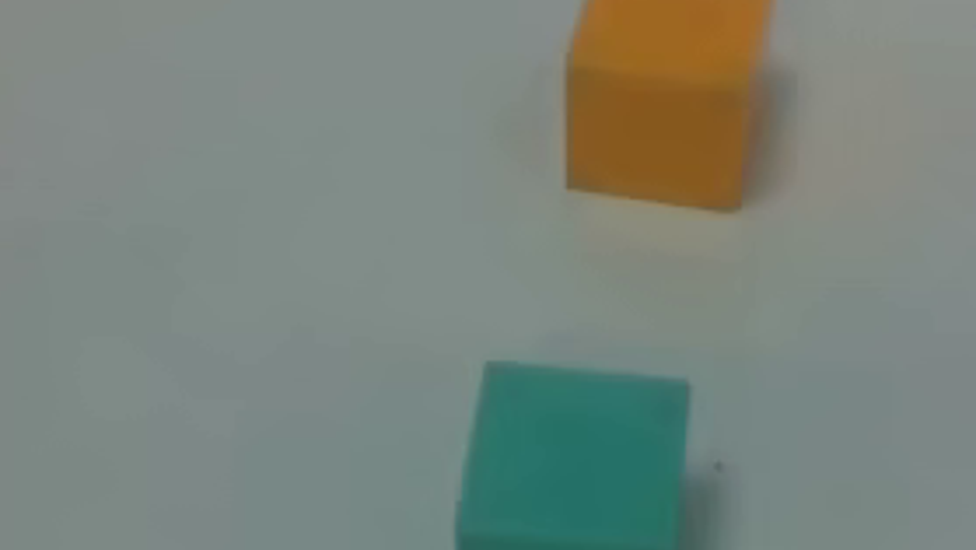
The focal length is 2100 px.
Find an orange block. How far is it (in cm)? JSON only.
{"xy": [666, 47], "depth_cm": 46.0}
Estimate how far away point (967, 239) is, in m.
0.47
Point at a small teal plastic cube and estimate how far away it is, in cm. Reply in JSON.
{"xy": [575, 485], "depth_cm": 39.0}
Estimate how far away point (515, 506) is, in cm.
38.8
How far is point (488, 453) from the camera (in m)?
0.40
